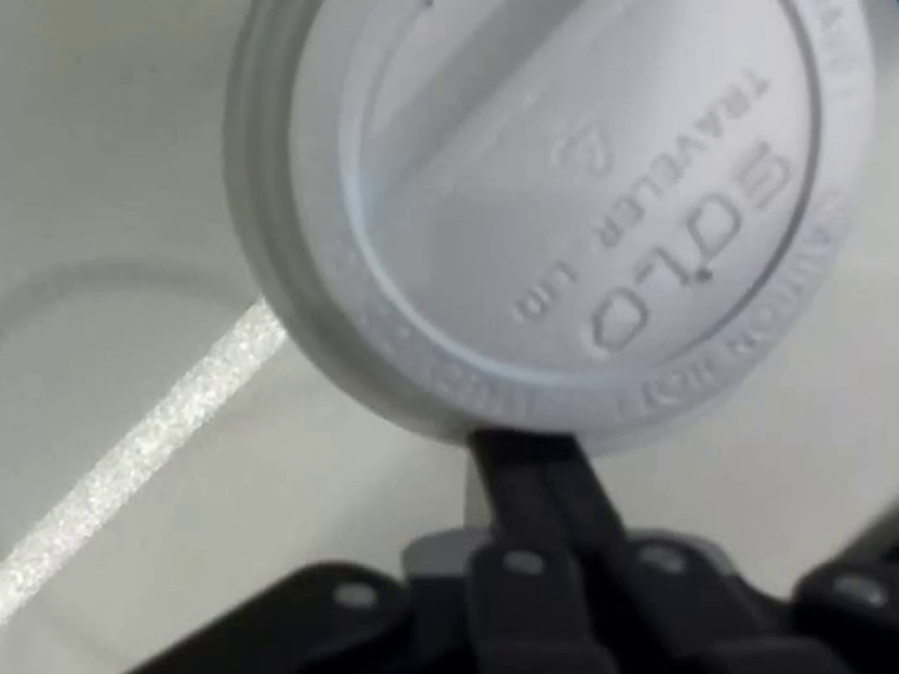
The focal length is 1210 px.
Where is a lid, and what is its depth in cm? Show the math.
Position in the image: (593, 116)
Edge pixels: (226, 111), (873, 111)
Apparent size = 873 - 226 = 647 px
True size ≈ 8.2 cm
Distance from the camera = focal length * true size / apparent size = 1210 * 8.2 / 647 = 15.3 cm
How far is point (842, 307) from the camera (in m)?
0.305
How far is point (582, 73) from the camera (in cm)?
14.7
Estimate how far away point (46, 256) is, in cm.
27.5
